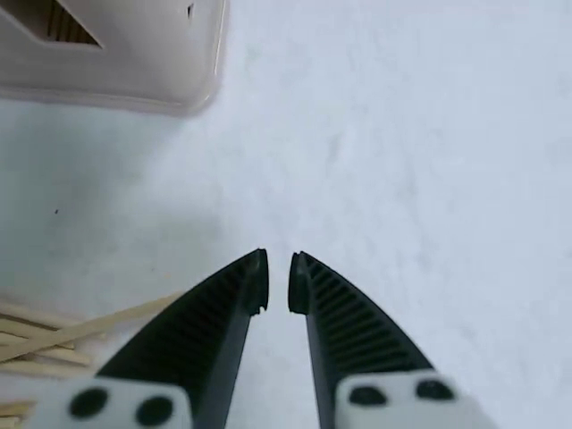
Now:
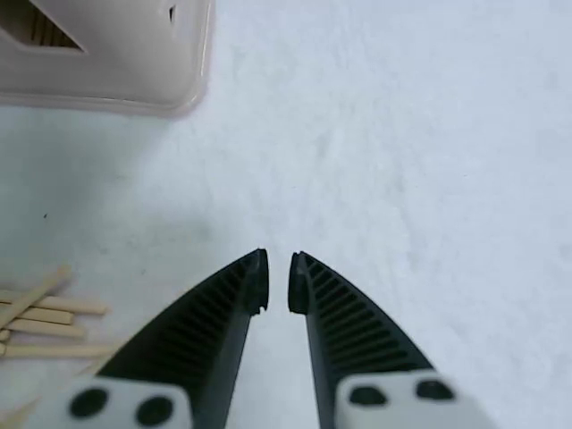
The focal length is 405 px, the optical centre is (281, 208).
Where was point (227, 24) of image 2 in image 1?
[240, 23]
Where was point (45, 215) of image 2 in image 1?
[56, 210]
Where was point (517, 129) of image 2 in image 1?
[526, 134]
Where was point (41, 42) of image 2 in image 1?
[57, 38]
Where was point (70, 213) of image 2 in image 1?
[79, 208]
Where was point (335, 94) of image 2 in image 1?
[346, 95]
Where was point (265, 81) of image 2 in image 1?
[277, 81]
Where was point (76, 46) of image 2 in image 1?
[94, 42]
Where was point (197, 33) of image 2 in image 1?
[210, 31]
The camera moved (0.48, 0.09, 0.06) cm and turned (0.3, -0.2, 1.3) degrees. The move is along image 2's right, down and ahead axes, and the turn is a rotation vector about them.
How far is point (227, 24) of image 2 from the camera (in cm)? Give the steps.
Same point in image 1: (240, 23)
Lens distortion: small
Corrected for the turn = (240, 23) rotated by (-0.3, 0.2, -1.3) degrees = (237, 27)
Parallax in x = 237 - 227 = 10 px
Pixels from centre = 237 - 281 = -44 px
Depth = (focal length * move right - pixels from centre * move ahead) / parallax = (405 * 0.48 - (-44) * 0.06) / 10 = (194.4 - (-2.64)) / 10 = 197.04 / 10 = 19.7 cm
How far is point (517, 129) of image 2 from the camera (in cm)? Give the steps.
Same point in image 1: (526, 134)
Lens distortion: small
Corrected for the turn = (526, 134) rotated by (-0.3, 0.2, -1.3) degrees = (526, 130)
Parallax in x = 526 - 517 = 9 px, too small to triangulate
Estimated depth ~ 18.8 cm
